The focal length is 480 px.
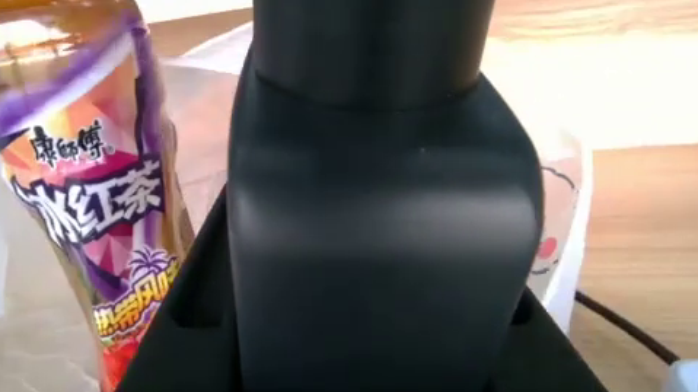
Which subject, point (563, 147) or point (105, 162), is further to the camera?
point (563, 147)

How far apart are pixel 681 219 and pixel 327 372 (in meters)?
0.34

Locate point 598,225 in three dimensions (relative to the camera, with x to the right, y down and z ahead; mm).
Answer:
(163, 19, 334)

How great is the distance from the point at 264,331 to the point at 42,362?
0.728 ft

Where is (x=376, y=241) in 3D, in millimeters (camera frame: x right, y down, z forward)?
(3, 5, 58)

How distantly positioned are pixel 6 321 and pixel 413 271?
0.783 feet

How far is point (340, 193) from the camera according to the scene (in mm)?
57

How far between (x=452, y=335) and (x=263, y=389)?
0.094 feet

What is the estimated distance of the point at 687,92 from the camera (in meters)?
0.40

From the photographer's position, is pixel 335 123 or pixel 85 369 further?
pixel 85 369

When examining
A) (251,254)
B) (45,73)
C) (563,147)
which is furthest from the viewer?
(563,147)

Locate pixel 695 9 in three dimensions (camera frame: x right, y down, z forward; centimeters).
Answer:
(24.7, -13.4, 37.3)

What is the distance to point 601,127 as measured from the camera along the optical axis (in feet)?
1.39

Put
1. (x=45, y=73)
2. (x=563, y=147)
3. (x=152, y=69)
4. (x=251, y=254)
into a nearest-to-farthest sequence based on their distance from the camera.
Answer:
(x=251, y=254) → (x=45, y=73) → (x=152, y=69) → (x=563, y=147)

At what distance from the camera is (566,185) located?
22.0 cm

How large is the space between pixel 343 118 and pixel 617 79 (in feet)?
1.34

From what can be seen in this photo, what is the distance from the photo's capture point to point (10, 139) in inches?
5.56

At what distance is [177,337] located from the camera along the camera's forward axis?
0.08m

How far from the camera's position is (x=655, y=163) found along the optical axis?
39.8 cm

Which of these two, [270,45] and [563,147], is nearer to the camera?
[270,45]

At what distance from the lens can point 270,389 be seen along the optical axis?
71mm

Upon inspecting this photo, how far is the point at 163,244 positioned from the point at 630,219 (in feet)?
0.99

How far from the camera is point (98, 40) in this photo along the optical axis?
142 millimetres
